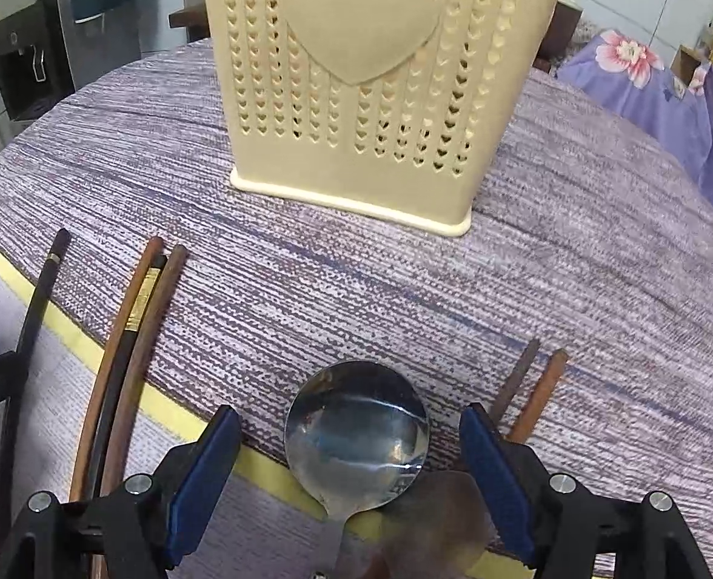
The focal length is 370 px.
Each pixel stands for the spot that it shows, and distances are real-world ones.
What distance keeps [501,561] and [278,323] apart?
0.408ft

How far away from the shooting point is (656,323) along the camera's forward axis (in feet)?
0.542

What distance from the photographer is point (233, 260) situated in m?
0.164

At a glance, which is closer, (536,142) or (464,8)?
(464,8)

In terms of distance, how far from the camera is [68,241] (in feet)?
0.535

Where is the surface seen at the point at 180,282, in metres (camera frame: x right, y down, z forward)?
(-0.078, -0.004, 0.154)

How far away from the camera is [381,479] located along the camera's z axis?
0.331 ft

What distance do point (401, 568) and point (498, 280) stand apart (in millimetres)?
133

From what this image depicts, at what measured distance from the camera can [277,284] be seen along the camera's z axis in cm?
15.8

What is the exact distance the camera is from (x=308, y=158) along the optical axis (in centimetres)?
17.2

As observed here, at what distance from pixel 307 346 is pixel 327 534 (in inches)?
2.76

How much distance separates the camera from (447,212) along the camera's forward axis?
17.7 centimetres

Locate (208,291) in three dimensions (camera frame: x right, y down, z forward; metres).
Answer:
(-0.064, 0.000, 0.152)

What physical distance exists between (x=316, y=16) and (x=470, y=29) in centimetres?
5.6

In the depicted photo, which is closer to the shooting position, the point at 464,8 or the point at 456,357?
the point at 464,8

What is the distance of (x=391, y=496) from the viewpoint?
10.2cm

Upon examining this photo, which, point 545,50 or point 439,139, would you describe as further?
point 545,50
